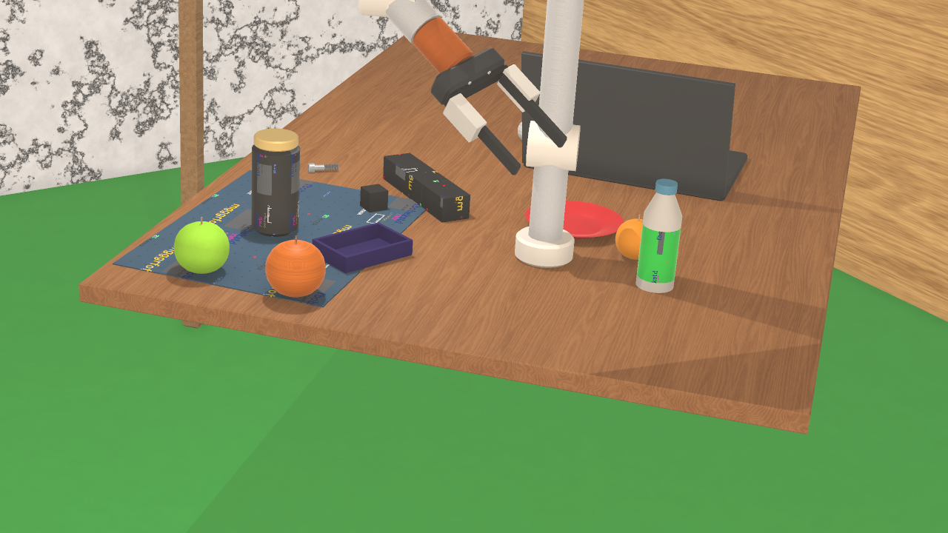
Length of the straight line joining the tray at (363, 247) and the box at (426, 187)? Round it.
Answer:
0.2 m
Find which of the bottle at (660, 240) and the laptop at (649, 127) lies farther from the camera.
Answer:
The laptop
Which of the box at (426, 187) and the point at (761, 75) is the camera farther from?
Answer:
The point at (761, 75)
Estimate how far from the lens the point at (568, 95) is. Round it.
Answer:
2.1 m
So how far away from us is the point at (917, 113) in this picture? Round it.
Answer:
4.3 m
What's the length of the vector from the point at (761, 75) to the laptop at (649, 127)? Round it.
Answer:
0.8 m
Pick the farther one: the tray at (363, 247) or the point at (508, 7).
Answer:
The point at (508, 7)
